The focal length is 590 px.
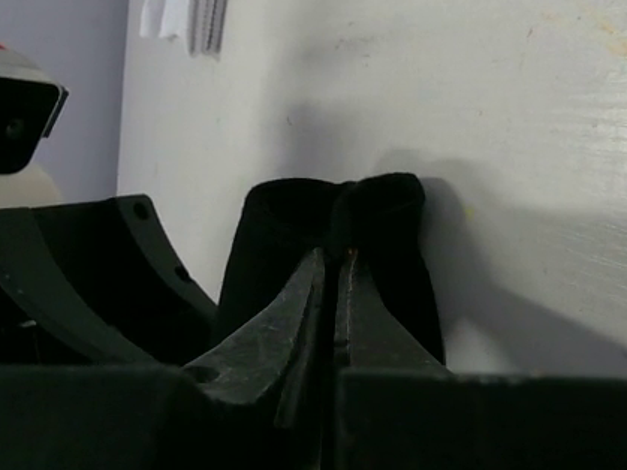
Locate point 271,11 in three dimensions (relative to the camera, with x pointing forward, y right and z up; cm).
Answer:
(26.9, -1.9, 10.4)

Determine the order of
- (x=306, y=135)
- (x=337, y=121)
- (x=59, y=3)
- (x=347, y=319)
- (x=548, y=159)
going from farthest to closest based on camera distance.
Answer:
(x=59, y=3)
(x=306, y=135)
(x=337, y=121)
(x=548, y=159)
(x=347, y=319)

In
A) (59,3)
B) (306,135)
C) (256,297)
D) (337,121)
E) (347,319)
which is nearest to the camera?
(347,319)

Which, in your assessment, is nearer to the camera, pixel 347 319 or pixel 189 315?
pixel 347 319

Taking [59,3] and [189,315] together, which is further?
[59,3]

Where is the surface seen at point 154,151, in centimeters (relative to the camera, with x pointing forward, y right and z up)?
(50.6, -13.4, 7.1)

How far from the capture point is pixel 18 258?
7.46 inches

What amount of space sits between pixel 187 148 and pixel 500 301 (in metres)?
0.31

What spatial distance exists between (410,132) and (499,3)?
45 millimetres

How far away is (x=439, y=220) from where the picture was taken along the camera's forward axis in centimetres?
15.7

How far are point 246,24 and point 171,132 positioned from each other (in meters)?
0.17

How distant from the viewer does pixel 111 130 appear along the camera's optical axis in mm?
727

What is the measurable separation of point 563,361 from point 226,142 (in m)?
0.24

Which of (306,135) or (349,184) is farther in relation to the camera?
(306,135)

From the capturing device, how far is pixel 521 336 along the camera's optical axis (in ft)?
0.43

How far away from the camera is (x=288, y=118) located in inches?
9.87

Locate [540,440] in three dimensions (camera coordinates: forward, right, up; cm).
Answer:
(3.1, 1.2, -1.1)

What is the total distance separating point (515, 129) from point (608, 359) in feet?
0.17

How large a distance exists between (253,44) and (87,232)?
0.12m

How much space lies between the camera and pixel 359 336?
0.09 m

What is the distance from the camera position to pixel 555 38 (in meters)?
0.12

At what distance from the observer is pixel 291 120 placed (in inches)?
9.73

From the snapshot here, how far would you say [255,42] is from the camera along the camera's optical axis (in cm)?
28.8
